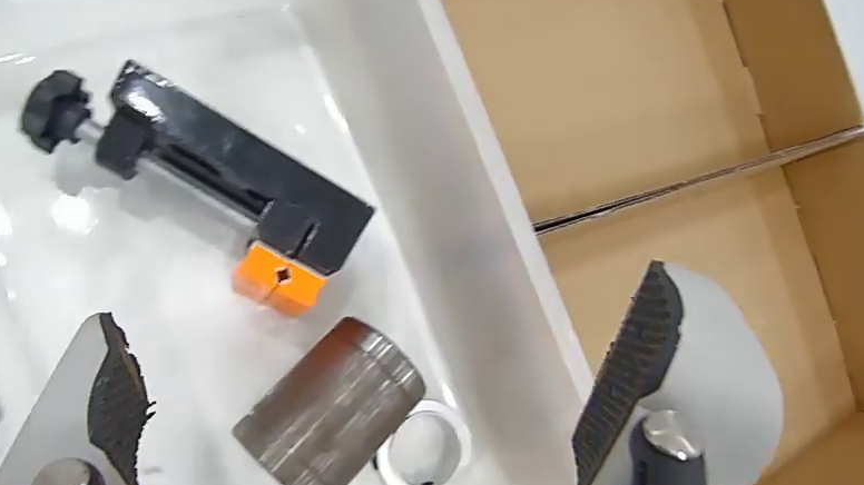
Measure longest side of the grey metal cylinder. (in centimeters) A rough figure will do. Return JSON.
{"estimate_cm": 7}

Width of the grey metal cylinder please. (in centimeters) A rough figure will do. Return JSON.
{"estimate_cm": 5}

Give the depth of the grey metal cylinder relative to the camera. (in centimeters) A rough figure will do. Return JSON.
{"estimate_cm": 21}

